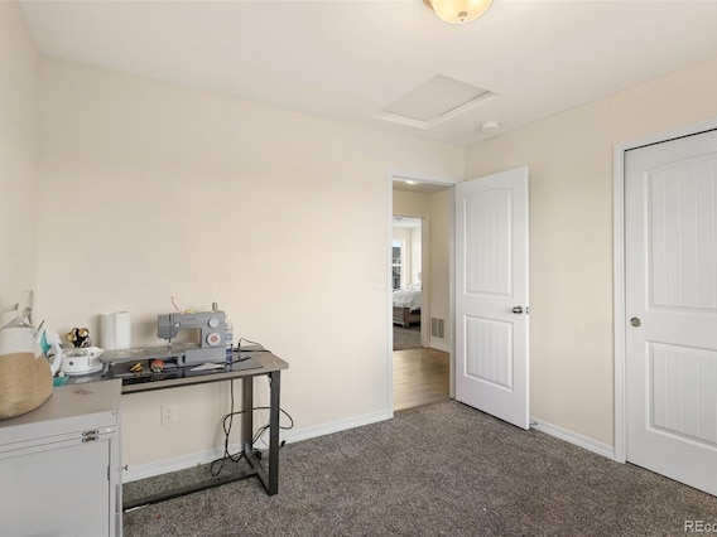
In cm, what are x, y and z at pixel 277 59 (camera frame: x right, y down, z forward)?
(-47, -120, 217)

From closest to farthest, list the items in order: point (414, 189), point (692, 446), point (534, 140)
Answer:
point (692, 446) → point (534, 140) → point (414, 189)

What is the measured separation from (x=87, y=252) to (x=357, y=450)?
7.02 feet

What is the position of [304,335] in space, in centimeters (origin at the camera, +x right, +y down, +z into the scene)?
(-41, 51, 288)

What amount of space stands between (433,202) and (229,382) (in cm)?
443

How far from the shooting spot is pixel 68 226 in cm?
218

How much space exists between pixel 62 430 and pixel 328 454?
170 cm

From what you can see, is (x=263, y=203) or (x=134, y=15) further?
(x=263, y=203)

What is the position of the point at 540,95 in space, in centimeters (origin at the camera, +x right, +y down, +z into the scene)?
(125, -119, 259)

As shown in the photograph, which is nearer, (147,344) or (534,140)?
(147,344)

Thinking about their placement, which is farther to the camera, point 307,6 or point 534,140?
point 534,140

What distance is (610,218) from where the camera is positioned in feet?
8.47

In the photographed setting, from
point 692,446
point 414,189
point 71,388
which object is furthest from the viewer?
point 414,189

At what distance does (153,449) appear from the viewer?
2359 mm

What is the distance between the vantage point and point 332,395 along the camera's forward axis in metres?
3.00

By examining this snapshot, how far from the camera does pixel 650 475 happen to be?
2325mm

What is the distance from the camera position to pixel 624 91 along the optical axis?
249 cm

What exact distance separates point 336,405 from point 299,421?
32cm

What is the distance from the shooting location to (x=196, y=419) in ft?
8.19

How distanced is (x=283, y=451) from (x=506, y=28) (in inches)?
114

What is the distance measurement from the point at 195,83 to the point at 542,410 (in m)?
3.47

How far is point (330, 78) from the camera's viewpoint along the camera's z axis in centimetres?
238

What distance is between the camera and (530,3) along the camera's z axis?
1.68m
